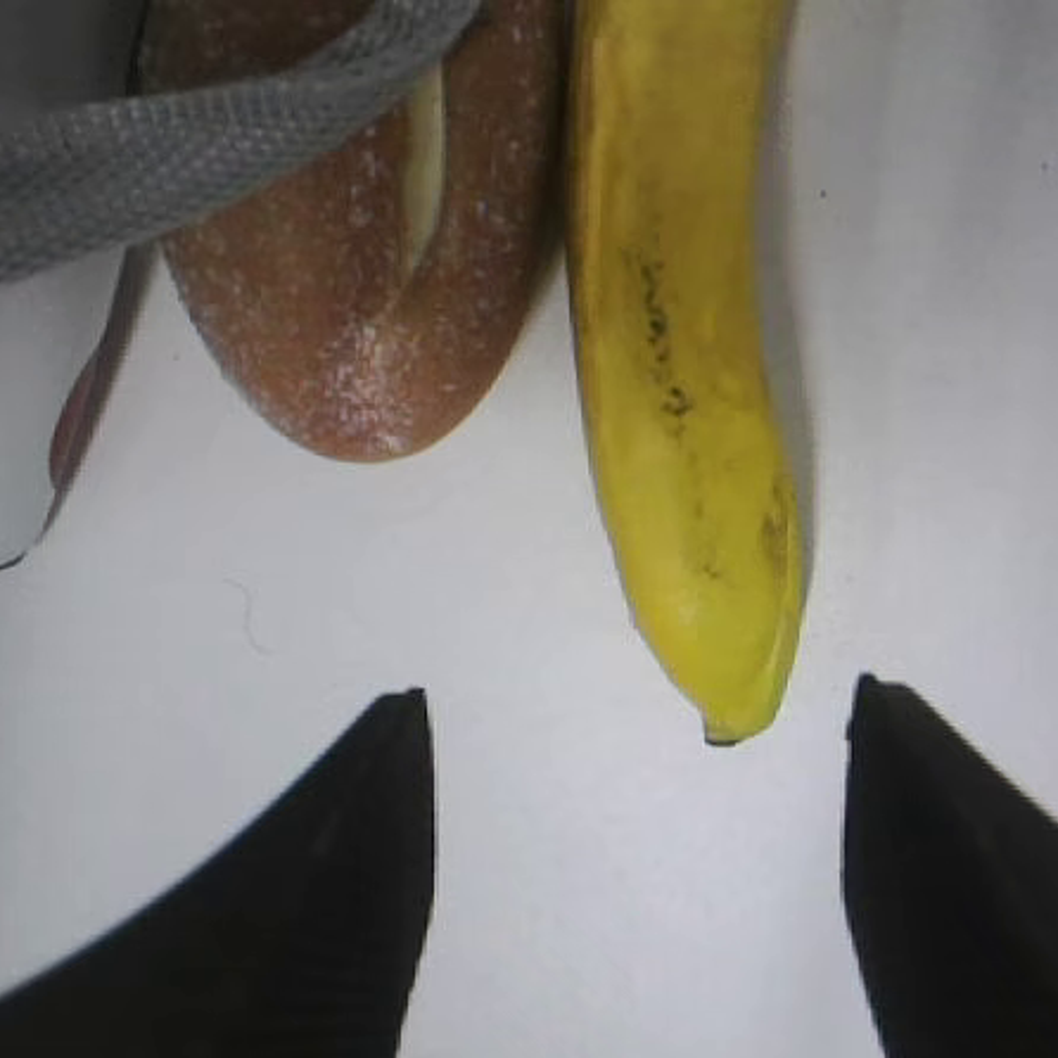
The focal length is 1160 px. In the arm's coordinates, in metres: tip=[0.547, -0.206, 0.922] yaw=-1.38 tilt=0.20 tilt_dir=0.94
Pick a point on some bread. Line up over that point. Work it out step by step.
Bread: at (359, 264)
Spot straight below the gripper: (696, 529)
Offset right in the image ≈ -0.053 m
Offset up in the image ≈ 0.047 m
Image right, in the arm's axes = (cos(yaw), sin(yaw)) = (cos(-1.38), sin(-1.38)) = (0.190, -0.982)
Image up, in the arm's axes = (-sin(yaw), cos(yaw)) = (0.982, 0.190)
Move = offset right × image right + offset up × image up = -0.053 × (0.190, -0.982) + 0.047 × (0.982, 0.190) = (0.036, 0.061) m
New position = tip + move = (0.547, -0.206) + (0.036, 0.061) = (0.583, -0.145) m
Length of the move = √(0.036² + 0.061²) = 0.071 m
Lined up before the move (within 0.02 m)? 0.071 ≥ 0.02, so no
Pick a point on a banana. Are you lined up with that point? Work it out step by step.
Banana: at (689, 357)
Spot straight below the gripper: (696, 529)
Offset right in the image ≈ -0.001 m
Offset up in the image ≈ 0.031 m
Image right, in the arm's axes = (cos(yaw), sin(yaw)) = (cos(-1.38), sin(-1.38)) = (0.190, -0.982)
Image up, in the arm's axes = (-sin(yaw), cos(yaw)) = (0.982, 0.190)
Move = offset right × image right + offset up × image up = -0.001 × (0.190, -0.982) + 0.031 × (0.982, 0.190) = (0.030, 0.007) m
New position = tip + move = (0.547, -0.206) + (0.030, 0.007) = (0.577, -0.199) m
Length of the move = √(0.030² + 0.007²) = 0.031 m
Lined up (within 0.02 m)? 0.031 ≥ 0.02, so no
